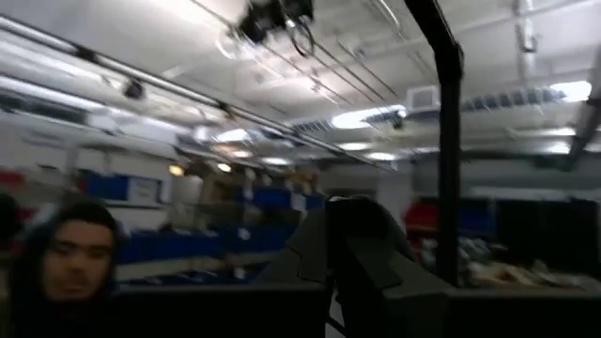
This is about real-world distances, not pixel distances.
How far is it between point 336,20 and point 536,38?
1.664m

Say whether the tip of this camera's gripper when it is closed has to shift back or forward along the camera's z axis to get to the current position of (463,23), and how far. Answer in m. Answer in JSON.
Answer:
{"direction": "forward", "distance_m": 2.282}

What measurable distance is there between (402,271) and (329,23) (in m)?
2.770

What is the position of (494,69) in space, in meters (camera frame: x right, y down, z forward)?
(1.848, -0.977, 2.908)

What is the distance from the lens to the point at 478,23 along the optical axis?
2376mm

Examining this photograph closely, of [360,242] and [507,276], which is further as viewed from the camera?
[507,276]

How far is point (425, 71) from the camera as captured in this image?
3.100 metres

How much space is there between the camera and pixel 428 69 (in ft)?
10.059

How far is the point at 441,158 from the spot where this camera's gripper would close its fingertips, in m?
0.612

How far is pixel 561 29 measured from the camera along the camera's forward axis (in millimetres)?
2374

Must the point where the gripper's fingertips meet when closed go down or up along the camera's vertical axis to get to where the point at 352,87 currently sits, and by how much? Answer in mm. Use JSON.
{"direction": "up", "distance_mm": 960}

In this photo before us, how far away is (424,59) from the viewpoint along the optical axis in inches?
115.13

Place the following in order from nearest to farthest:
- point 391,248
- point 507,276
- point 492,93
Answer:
point 391,248 < point 507,276 < point 492,93

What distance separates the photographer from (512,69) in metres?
2.875

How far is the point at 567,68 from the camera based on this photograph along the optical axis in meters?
2.798

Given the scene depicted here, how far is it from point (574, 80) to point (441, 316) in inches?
157.89

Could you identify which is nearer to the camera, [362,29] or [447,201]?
[447,201]

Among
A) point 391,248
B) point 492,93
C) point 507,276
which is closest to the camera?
point 391,248

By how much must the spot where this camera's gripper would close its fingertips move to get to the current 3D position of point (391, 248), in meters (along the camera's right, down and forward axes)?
(0.012, 0.001, -0.033)

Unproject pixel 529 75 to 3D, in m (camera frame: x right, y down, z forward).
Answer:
(2.210, -0.934, 2.940)

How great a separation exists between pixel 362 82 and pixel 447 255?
9.751 ft

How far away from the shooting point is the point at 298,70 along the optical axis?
312.9 centimetres

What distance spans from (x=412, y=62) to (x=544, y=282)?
213.7cm

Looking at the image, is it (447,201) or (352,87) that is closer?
(447,201)

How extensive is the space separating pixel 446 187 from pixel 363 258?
2.075 ft

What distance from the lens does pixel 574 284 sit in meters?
2.073

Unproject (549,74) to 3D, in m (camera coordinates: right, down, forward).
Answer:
(2.382, -0.931, 2.903)
